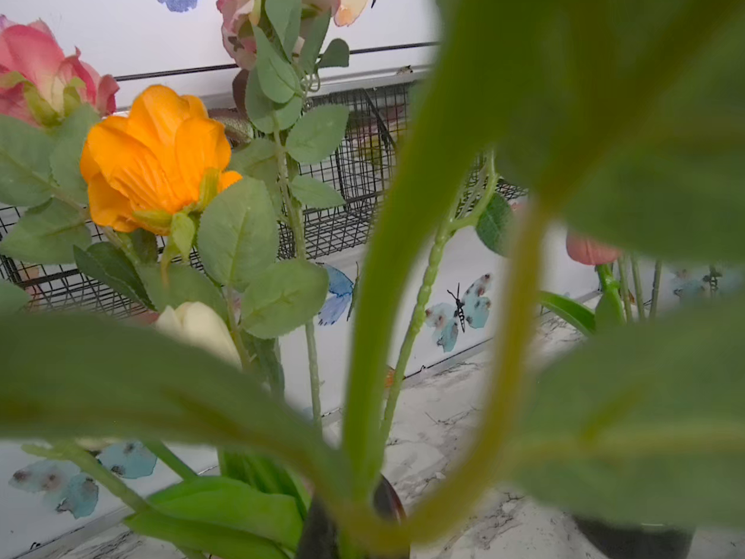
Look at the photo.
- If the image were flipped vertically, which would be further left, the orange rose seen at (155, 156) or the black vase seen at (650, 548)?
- The orange rose
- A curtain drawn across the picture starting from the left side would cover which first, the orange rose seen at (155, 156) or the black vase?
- The orange rose
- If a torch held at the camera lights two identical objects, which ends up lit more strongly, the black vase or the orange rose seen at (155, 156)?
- The orange rose
